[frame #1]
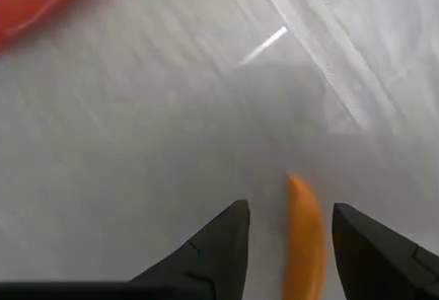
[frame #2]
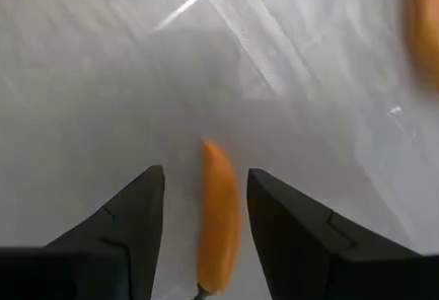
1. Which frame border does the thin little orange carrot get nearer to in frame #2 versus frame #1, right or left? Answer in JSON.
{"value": "left"}
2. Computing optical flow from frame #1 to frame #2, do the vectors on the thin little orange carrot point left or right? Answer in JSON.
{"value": "left"}
